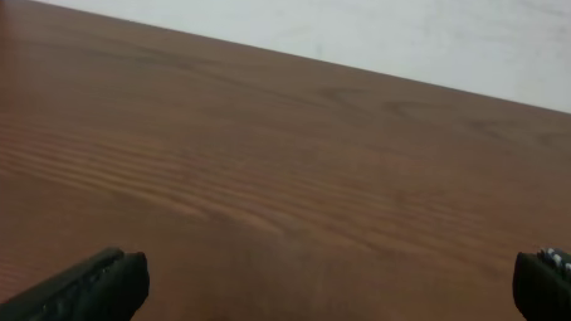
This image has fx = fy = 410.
Along the approach direction, how far must the gripper still advance to reach the wooden side board at (332, 194)? I need it in cm. Round it. Digits only.
25
